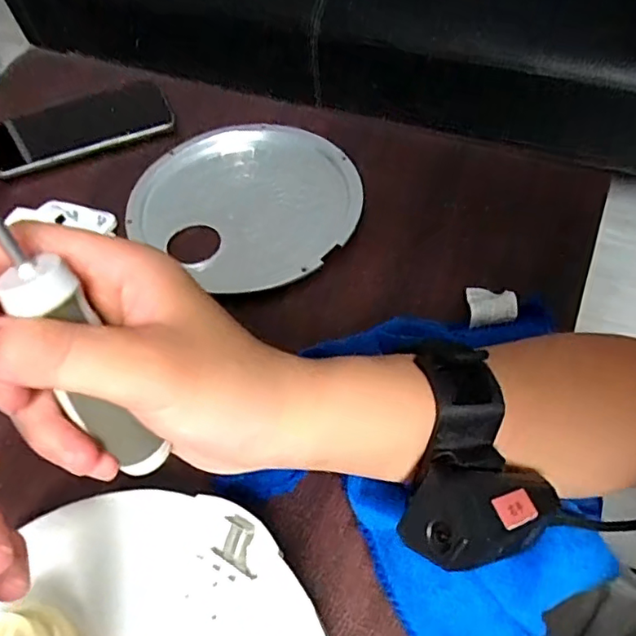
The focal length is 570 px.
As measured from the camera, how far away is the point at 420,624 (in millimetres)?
264

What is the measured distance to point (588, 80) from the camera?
1019 millimetres

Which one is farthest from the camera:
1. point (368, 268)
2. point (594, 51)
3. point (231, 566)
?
point (594, 51)

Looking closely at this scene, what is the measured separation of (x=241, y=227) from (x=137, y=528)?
238mm

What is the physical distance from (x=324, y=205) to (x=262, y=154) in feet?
0.291

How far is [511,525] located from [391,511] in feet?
0.235

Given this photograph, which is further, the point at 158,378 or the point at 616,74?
the point at 616,74

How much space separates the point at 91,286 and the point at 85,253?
1.1cm

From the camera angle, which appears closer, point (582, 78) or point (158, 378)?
point (158, 378)

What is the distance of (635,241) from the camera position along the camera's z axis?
1289 mm

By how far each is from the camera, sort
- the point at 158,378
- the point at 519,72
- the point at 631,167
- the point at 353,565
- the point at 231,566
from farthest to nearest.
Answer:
1. the point at 631,167
2. the point at 519,72
3. the point at 353,565
4. the point at 231,566
5. the point at 158,378

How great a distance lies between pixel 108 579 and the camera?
0.285 metres

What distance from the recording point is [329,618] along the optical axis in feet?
0.949

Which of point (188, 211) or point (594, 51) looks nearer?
point (188, 211)

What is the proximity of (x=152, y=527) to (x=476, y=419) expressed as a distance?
17.3 cm

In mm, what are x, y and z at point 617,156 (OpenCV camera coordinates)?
(624, -337, 1186)

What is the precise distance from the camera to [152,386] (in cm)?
17.0

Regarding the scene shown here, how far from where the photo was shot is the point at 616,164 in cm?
120.7

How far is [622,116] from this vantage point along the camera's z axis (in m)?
1.096

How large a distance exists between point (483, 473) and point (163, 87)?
46.0cm

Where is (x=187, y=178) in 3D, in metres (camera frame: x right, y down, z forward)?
(-0.108, -0.116, 0.471)

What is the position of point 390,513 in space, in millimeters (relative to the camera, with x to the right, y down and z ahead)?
(35, 95, 276)

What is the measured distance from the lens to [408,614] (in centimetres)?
26.6
